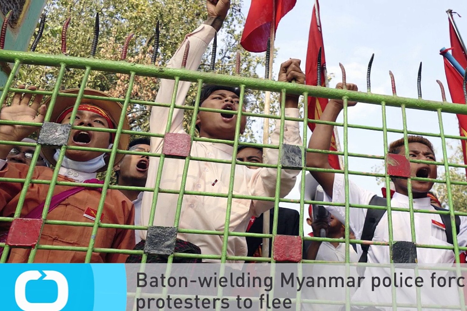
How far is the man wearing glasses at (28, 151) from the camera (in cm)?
320.1
